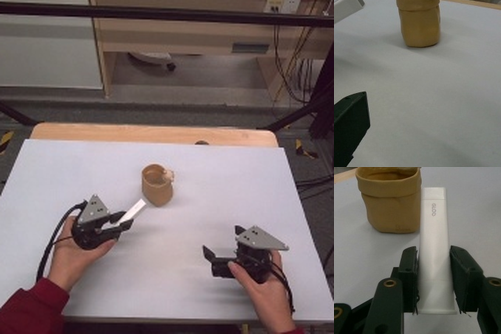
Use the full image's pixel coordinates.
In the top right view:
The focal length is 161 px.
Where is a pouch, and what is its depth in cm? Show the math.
Location: (420, 21)
Edges: (400, 22), (440, 22)
Apparent size = 440 - 400 = 40 px
Actual size ≈ 6.1 cm
Distance from the camera = focal length * actual size / apparent size = 161 * 6.1 / 40 = 24.6 cm
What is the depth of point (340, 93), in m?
0.203
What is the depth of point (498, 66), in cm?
22.4
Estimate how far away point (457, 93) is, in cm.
19.4
